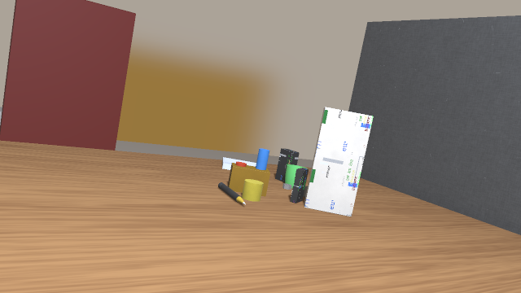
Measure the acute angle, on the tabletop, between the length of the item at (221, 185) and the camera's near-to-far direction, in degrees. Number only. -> 27
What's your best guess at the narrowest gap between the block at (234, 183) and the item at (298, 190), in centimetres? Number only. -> 5.3
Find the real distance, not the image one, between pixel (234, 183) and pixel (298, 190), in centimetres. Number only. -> 13.7
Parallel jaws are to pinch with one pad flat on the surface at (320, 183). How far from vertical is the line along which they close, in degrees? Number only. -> 90
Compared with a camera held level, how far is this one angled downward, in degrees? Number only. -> 7
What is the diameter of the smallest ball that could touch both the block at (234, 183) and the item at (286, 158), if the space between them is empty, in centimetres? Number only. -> 16.2
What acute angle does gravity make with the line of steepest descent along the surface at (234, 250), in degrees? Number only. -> 90
